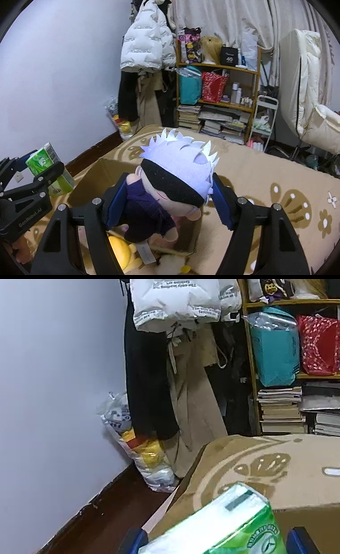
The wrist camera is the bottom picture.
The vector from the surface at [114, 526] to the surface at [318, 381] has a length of 110.6 centimetres.
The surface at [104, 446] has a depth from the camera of 123.8 centimetres.
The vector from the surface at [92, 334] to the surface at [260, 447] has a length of 90.5 centimetres.
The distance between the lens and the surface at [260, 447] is 59.7 centimetres.
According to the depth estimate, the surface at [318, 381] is 106.8 centimetres from the camera.
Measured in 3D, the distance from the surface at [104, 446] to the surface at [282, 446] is 86.4 centimetres.
